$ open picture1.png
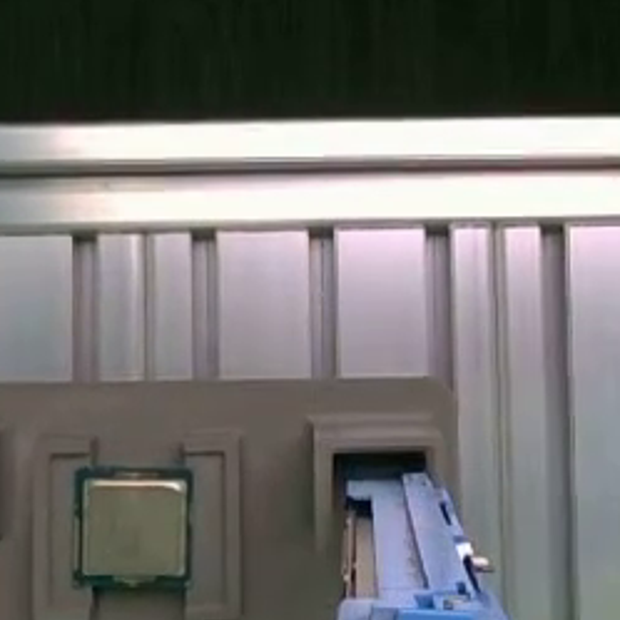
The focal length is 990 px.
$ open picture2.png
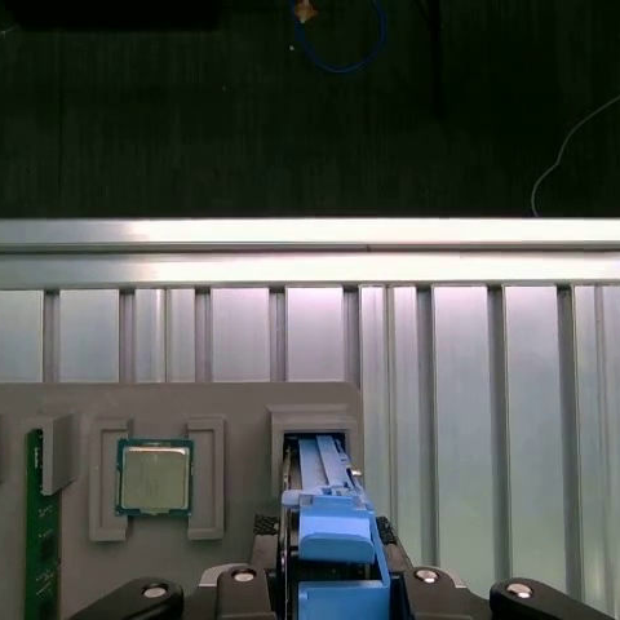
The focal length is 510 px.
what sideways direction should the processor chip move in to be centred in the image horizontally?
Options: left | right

right

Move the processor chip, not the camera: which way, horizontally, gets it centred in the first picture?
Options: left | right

right

